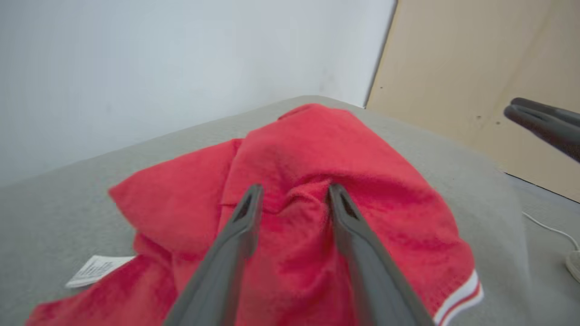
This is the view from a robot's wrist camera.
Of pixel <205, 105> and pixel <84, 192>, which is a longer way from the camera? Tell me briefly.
pixel <205, 105>

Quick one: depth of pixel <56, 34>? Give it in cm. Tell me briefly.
30.3cm from the camera.

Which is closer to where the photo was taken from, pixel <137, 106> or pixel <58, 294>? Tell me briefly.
Pixel <58, 294>.

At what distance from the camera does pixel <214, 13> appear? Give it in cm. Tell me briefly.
About 46.7cm.

